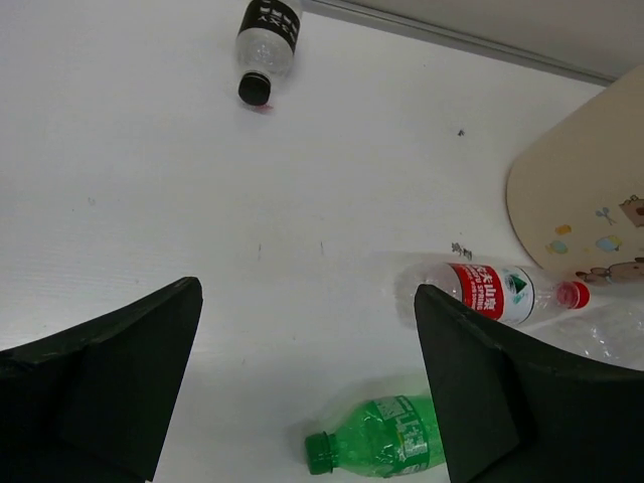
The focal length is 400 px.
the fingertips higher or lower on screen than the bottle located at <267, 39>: Lower
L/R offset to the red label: 0.157 meters to the right
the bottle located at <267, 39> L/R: Left
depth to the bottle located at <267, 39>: 0.391 meters
